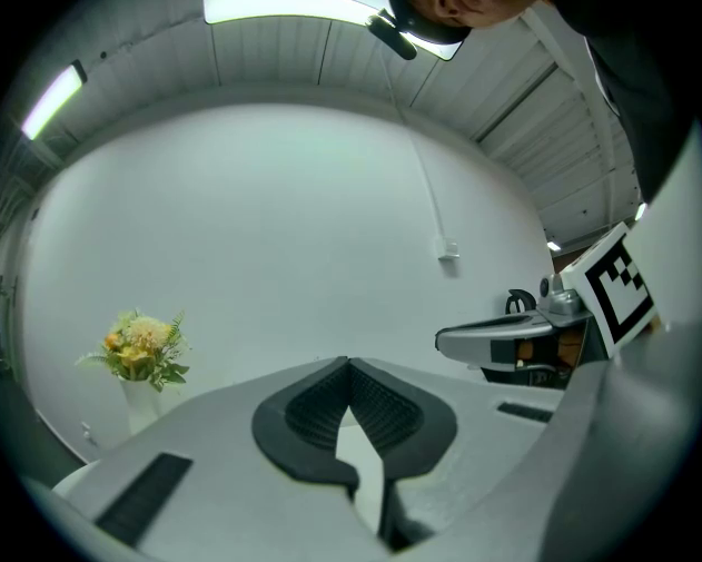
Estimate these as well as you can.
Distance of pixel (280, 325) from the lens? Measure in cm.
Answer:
43.2 cm
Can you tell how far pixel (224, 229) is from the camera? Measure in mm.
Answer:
434 mm
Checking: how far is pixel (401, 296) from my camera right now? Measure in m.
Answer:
0.535 m
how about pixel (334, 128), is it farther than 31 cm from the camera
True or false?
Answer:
true
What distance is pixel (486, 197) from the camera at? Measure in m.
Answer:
0.843 m
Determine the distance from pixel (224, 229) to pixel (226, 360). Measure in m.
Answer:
0.385 m
